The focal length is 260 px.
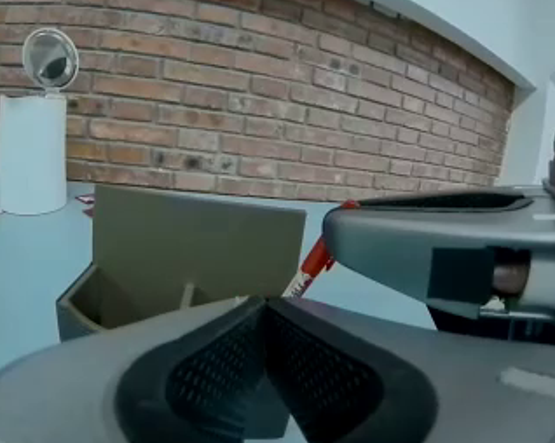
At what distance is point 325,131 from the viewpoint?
750mm

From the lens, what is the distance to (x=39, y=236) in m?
0.326

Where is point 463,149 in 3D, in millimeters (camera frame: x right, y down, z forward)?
(809, -284, 987)

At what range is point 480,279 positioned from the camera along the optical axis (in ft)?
0.241

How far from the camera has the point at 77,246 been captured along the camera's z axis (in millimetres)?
336

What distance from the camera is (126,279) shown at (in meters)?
0.176

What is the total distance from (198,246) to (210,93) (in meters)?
0.559

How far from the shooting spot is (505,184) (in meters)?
1.160

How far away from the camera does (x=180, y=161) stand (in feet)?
2.125

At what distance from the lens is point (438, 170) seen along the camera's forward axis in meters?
0.972

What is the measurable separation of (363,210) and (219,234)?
106mm

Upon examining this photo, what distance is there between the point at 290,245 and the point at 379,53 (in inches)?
32.38

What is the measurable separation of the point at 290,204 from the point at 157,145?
395 mm

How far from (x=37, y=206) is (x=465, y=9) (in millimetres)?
1311

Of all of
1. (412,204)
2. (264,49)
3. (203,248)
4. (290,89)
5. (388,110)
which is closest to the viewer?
(412,204)

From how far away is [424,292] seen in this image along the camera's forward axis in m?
0.092

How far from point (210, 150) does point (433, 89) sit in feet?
2.760

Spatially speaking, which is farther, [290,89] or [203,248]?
[290,89]

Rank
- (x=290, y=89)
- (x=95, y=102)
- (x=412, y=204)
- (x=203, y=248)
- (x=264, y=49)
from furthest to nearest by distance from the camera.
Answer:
1. (x=290, y=89)
2. (x=264, y=49)
3. (x=95, y=102)
4. (x=203, y=248)
5. (x=412, y=204)

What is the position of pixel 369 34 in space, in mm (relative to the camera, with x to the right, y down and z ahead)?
(301, -577, 677)

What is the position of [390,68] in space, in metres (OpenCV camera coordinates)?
(0.382, -0.490, 0.743)

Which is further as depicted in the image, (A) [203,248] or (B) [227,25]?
(B) [227,25]
